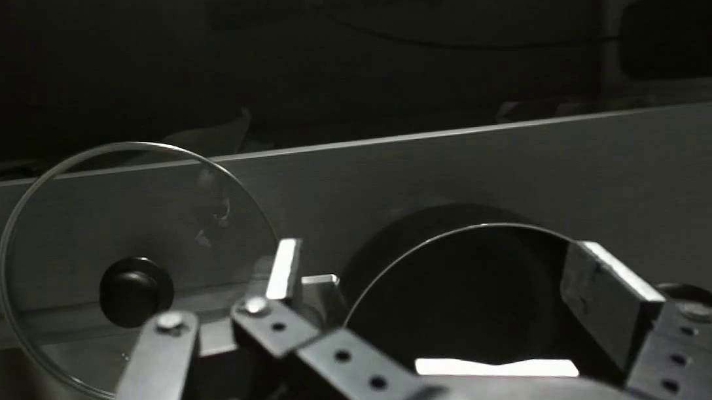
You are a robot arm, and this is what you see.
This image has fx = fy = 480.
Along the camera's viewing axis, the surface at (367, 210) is 44.5 centimetres out.
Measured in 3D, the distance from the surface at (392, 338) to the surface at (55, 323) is 31.5 centimetres.
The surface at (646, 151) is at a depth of 45.0 centimetres.
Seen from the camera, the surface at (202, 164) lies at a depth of 40.8 centimetres.
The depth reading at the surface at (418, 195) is 44.6 centimetres.
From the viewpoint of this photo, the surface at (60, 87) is 49.7 centimetres away.
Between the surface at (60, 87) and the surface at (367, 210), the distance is 35.0 centimetres.
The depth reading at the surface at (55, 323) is 43.9 centimetres.
